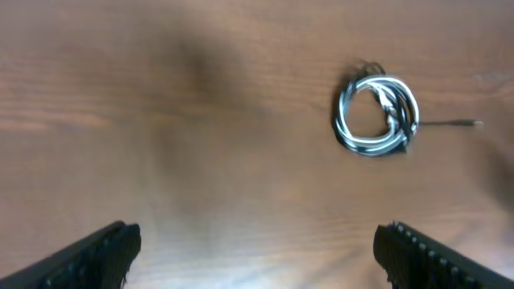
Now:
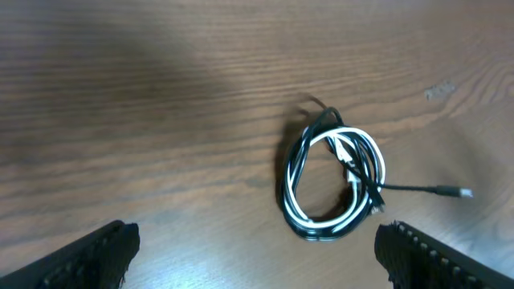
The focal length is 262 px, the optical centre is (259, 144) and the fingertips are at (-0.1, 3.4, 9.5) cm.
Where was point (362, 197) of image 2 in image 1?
[398, 132]
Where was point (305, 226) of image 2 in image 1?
[350, 139]
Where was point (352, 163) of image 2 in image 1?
[392, 107]
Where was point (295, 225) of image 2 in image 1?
[343, 137]
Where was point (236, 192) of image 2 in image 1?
[304, 108]
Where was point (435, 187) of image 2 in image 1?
[456, 121]
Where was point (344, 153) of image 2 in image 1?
[386, 100]
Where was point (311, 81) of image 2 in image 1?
[365, 51]
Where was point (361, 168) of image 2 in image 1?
[399, 113]
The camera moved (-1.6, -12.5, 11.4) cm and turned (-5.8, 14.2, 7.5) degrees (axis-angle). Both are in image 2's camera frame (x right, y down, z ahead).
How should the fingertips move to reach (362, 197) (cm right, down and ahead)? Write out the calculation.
In image 1: (398, 132)
Lens distortion: small
With the camera's turn undone = (398, 132) rotated by (5.8, -14.2, -7.5) degrees = (320, 95)
Parallax in y = 95 - 197 = -102 px
Pixels from centre = 95 - 144 = -49 px
Depth = (focal length * move down - pixels from centre * move ahead) / parallax = (262 * (-12.5) - (-49) * 11.4) / (-102) = (-3275 - (-558.6)) / (-102) = -2716.4 / (-102) = 26.6 cm
Right of the camera = (x - centre x) * depth / focal length = (362 - 259) * 26.6 / 262 = 10.5 cm
Down from the camera = (y - centre y) * depth / focal length = (197 - 144) * 26.6 / 262 = 5.4 cm
From the fingertips = (right, down, depth) - fingertips = (10.5, 5.4, 26.6) - (-0.1, 3.4, 9.5) = (10.6, 2.0, 17.1) cm
Between the fingers? no
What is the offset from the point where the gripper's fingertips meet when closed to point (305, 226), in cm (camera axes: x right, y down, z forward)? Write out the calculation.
In image 1: (350, 139)
Lens distortion: small
With the camera's turn undone = (350, 139) rotated by (5.8, -14.2, -7.5) degrees = (279, 106)
Parallax in y = 106 - 226 = -120 px
Pixels from centre = 106 - 144 = -38 px
Depth = (focal length * move down - pixels from centre * move ahead) / parallax = (262 * (-12.5) - (-38) * 11.4) / (-120) = (-3275 - (-433.2)) / (-120) = -2841.8 / (-120) = 23.7 cm
Right of the camera = (x - centre x) * depth / focal length = (305 - 259) * 23.7 / 262 = 4.2 cm
Down from the camera = (y - centre y) * depth / focal length = (226 - 144) * 23.7 / 262 = 7.4 cm
From the fingertips = (right, down, depth) - fingertips = (4.2, 7.4, 23.7) - (-0.1, 3.4, 9.5) = (4.3, 4.0, 14.2) cm
Between the fingers? no
